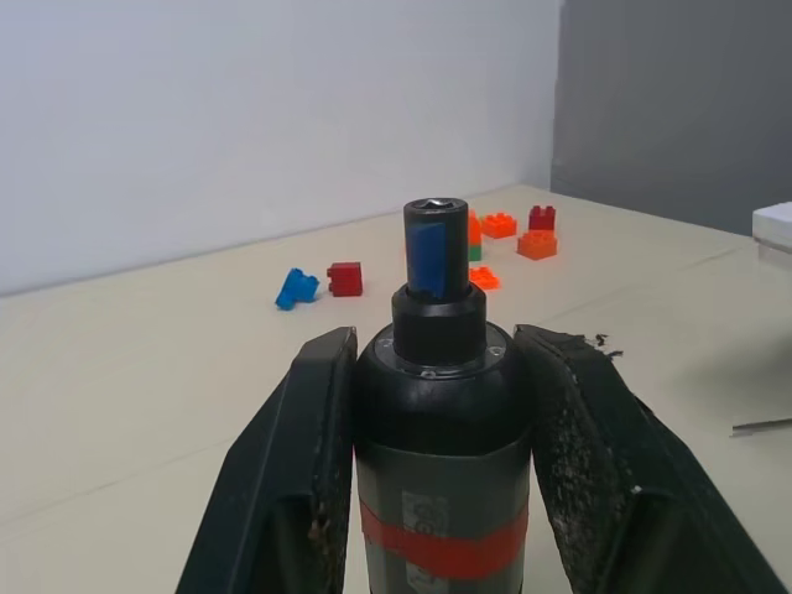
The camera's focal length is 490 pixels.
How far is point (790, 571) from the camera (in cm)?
20.2
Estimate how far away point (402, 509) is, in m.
0.09
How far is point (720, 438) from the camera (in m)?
0.28
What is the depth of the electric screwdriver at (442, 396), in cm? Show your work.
Physical size ≈ 2.9 cm
Edges: (358, 396), (527, 396)
Size in the image = 527 − 358 = 169 px
Distance from the camera = focal length × physical size / size in the image = 490 × 2.9 / 169 = 8.4 cm
